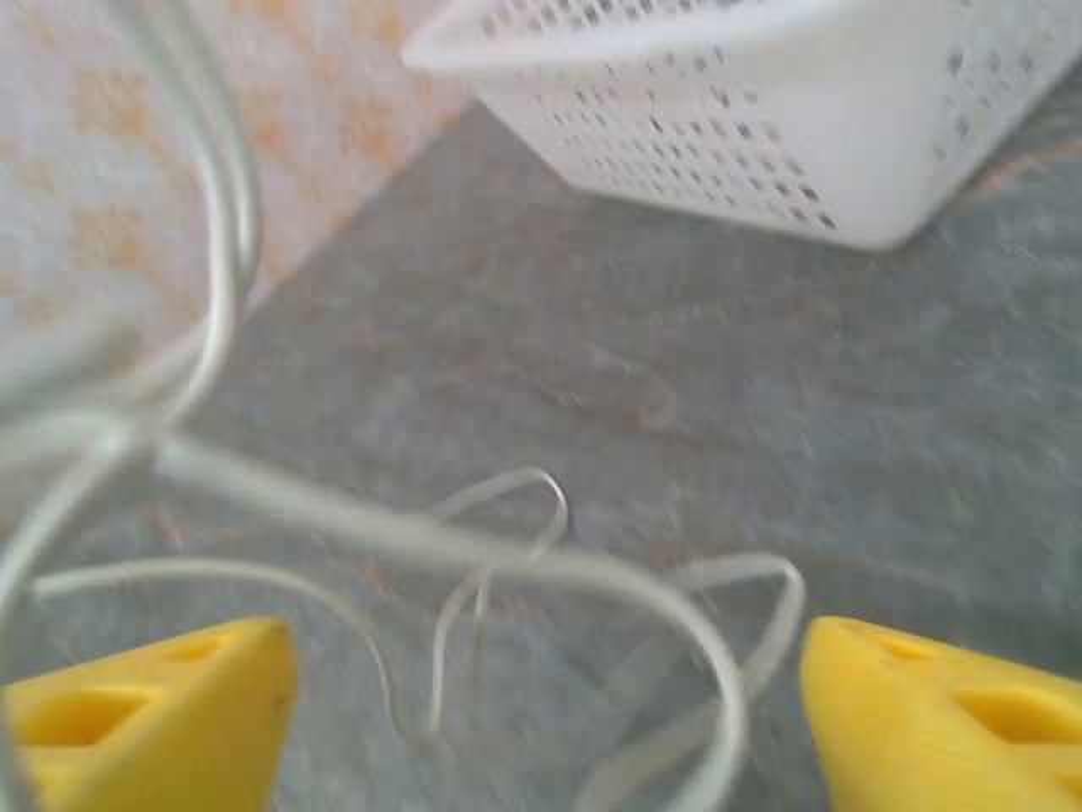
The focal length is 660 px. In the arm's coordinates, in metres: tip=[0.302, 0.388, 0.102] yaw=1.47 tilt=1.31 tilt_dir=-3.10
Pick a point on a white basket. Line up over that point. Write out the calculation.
White basket: pixel (824, 119)
Where the gripper would land: (738, 805)
Error right in the picture ≈ 0.076 m
Error up in the picture ≈ 0.130 m
Picture right, in the arm's axes = (cos(yaw), sin(yaw)) = (cos(1.47), sin(1.47)) = (0.101, 0.995)
Picture up, in the arm's axes = (-sin(yaw), cos(yaw)) = (-0.995, 0.101)
Move = error right · picture right + error up · picture up = 0.076 · (0.101, 0.995) + 0.130 · (-0.995, 0.101) = (-0.122, 0.089) m
Target = tip + move = (0.302, 0.388) + (-0.122, 0.089) = (0.180, 0.477) m
Distance to move = √((-0.122)² + 0.089²) = 0.151 m
Lined up before the move (within 0.02 m)? 0.151 ≥ 0.02, so no
